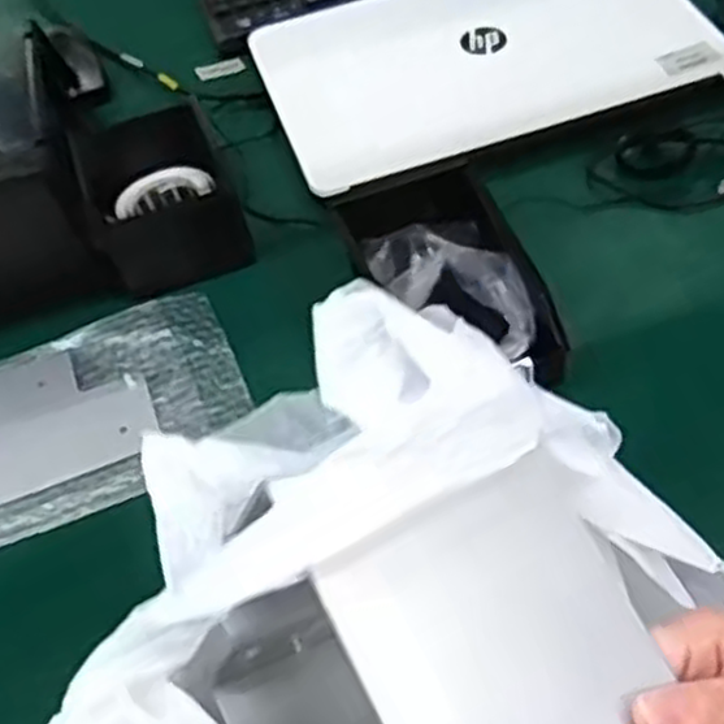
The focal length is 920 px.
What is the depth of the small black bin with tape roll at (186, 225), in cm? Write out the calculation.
Edge pixels: (131, 118), (187, 287)
Real span ≈ 13.3 cm
Apparent span = √((187 - 131)² + (287 - 118)²) = 178 px
Depth = focal length × real span / apparent span = 920 × 13.3 / 178 = 68.7 cm
